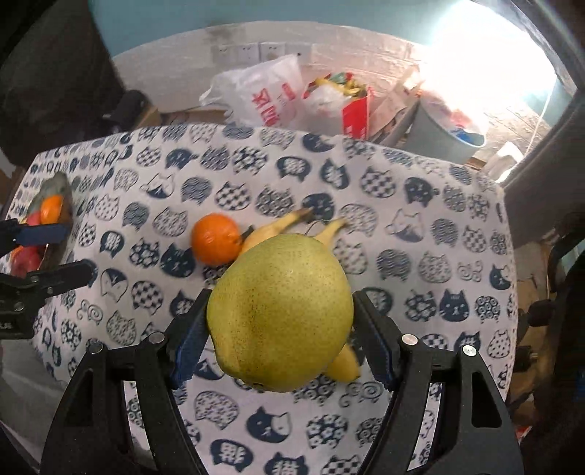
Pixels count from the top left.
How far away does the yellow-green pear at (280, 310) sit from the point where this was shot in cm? about 8.2 centimetres
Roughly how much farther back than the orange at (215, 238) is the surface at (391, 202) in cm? about 4.0 centimetres
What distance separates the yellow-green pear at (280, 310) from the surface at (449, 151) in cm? about 64.9 centimetres
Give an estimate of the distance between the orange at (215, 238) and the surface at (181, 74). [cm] about 84.6 centimetres
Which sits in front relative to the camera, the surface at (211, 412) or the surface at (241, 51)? the surface at (211, 412)
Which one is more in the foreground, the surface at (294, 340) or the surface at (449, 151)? the surface at (294, 340)
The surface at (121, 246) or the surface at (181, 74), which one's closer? the surface at (121, 246)
